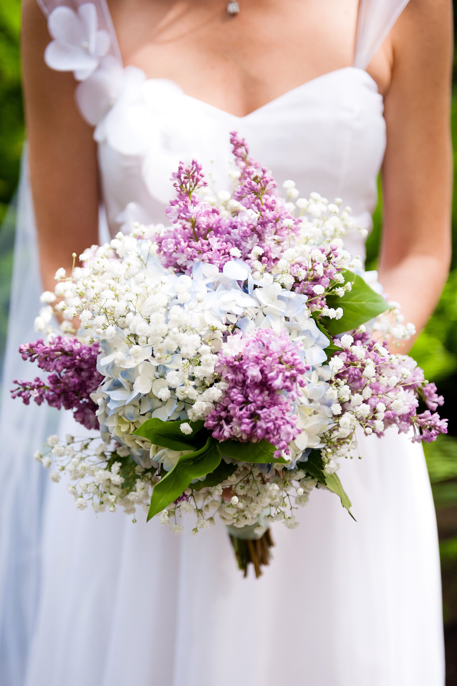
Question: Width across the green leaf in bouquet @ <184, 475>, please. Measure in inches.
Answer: The green leaf in bouquet @ <184, 475>: about 2 inches.

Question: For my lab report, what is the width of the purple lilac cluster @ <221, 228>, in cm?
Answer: 10 centimeters or so.

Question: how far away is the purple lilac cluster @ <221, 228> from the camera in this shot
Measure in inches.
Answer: Somewhere near 23 inches.

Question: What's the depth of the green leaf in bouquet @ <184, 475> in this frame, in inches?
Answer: Approximately 21 inches.

